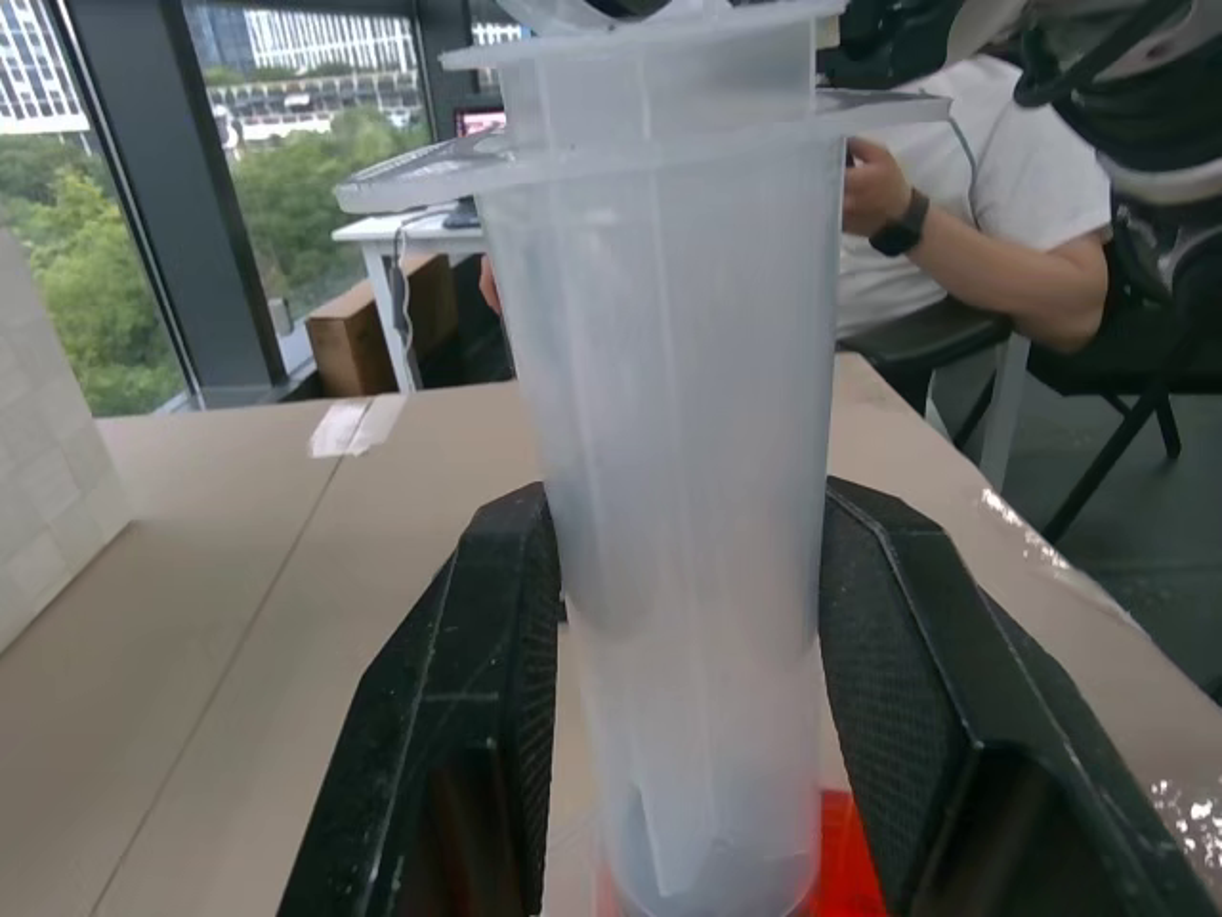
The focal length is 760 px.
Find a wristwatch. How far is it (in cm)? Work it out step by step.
Position in the image: (898, 237)
Edges: (882, 253), (928, 202)
Span in the image = √((928 − 882)² + (253 − 202)²) = 69 px
Physical span ≈ 7.0 cm
Distance = focal length × physical span ÷ span in the image = 760 × 7.0 ÷ 69 = 77.1 cm
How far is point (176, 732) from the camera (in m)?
0.311
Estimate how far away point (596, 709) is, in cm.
10.2
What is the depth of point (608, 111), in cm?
6.8
